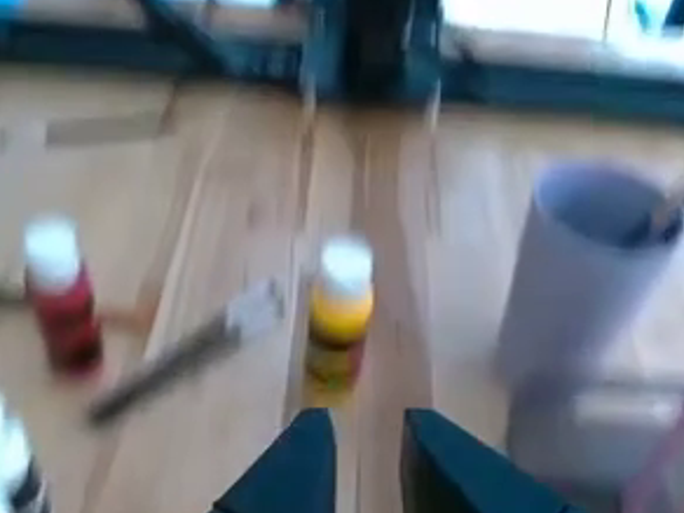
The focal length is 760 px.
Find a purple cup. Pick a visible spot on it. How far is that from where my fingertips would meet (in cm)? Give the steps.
Where the fingertips would meet: pixel (378, 433), depth ≈ 10.9 cm
Purple cup: pixel (589, 261), depth ≈ 35.6 cm
Forward = object depth − fingertip depth = 35.6 − 10.9 = 24.7 cm
Right of the fingertips ≈ 12.3 cm
Down from the fingertips ≈ -3.9 cm
Straight-line distance = √(forward² + right² + down²) = √(24.7² + 12.3² + (-3.9)²) = 27.9 cm
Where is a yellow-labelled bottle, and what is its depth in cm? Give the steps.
Location: (340, 312)
Edge pixels: (309, 311), (372, 316)
Apparent size = √((372 − 309)² + (316 − 311)²) = 63 px
Real size ≈ 3.3 cm
Depth = focal length × real size ÷ apparent size = 760 × 3.3 ÷ 63 = 39.8 cm
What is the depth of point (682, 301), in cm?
51.6
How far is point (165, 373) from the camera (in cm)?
44.4
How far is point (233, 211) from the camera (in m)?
0.549
